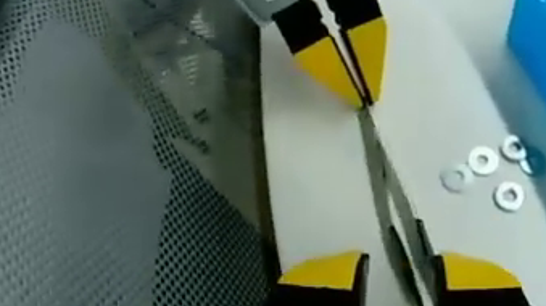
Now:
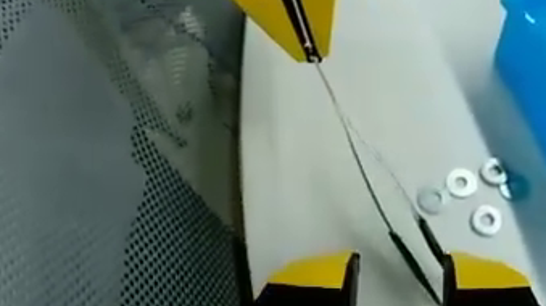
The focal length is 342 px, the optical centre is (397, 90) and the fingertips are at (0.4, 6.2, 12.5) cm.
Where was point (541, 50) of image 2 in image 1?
out of view
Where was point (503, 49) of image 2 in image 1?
[515, 28]
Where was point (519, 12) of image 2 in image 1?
out of view
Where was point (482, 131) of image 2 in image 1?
[500, 109]
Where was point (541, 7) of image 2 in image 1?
out of view
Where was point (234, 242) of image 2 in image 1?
[261, 240]
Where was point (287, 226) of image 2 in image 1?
[313, 217]
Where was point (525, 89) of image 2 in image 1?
[539, 67]
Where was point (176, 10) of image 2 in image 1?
[186, 16]
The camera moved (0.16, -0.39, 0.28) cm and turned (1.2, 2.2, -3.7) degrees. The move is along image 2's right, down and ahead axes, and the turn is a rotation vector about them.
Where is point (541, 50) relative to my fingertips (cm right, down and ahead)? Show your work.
Same point in image 1: out of view, so can't triangulate
Depth by eye: about 16.6 cm
Right of the camera: about 7.5 cm
Down from the camera: about -2.1 cm
From the fingertips = (right, down, depth) - fingertips = (7.5, -2.1, 16.6) - (0.4, 6.2, 12.5) = (7.1, -8.3, 4.1) cm
Would the fingertips close on that exact spot? no
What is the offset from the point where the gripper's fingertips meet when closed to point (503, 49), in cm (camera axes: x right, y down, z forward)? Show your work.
Same point in image 1: (515, 28)
Lens distortion: small
Corrected for the turn = (515, 28) rotated by (-1.2, -2.2, 3.7) degrees = (504, 43)
Disparity in y = 43 - 49 = -6 px, too small to triangulate
Depth by eye: about 21.3 cm
Right of the camera: about 6.8 cm
Down from the camera: about -2.7 cm
From the fingertips = (right, down, depth) - fingertips = (6.8, -2.7, 21.3) - (0.4, 6.2, 12.5) = (6.4, -8.9, 8.8) cm
Would the fingertips close on that exact spot? no
